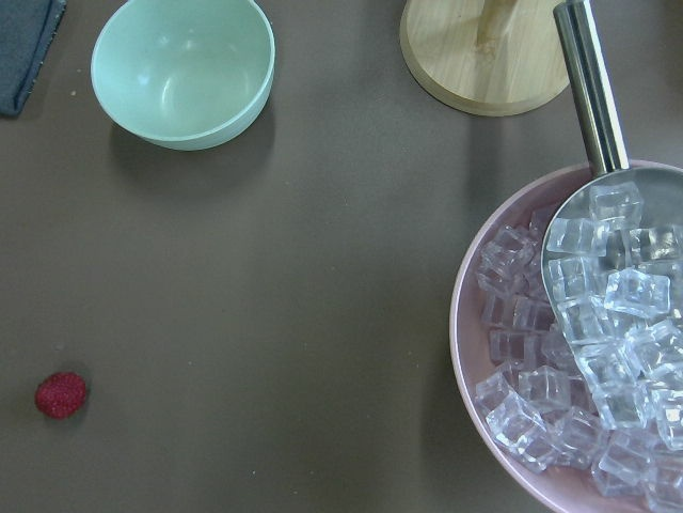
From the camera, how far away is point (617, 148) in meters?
0.26

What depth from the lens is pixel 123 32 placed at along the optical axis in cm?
37.2

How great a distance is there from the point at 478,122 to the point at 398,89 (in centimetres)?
7.0

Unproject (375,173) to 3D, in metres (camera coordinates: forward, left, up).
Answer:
(0.389, -0.025, 0.064)

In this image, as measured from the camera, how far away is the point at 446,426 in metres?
0.34

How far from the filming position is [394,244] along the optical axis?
14.74 inches

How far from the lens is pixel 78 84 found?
420 mm

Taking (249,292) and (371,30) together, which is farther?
(371,30)

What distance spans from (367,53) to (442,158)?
0.11m

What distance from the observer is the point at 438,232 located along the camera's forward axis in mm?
375

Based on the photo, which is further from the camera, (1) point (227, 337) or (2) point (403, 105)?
(2) point (403, 105)

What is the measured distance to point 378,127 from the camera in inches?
15.66

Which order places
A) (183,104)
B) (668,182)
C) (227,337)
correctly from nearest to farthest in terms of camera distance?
(668,182) < (227,337) < (183,104)

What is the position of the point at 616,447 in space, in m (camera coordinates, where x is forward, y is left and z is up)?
(0.264, -0.147, -0.103)

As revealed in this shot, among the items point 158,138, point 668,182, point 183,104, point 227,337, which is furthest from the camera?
point 183,104

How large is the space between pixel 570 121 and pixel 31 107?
445 mm

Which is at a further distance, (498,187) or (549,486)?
(498,187)

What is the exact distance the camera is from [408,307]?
0.36 m

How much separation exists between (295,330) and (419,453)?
122 millimetres

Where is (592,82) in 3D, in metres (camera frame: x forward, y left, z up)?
(0.257, -0.131, 0.090)

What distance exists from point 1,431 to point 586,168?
42.7 cm

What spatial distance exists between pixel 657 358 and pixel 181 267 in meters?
0.32

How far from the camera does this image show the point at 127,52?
1.239 ft
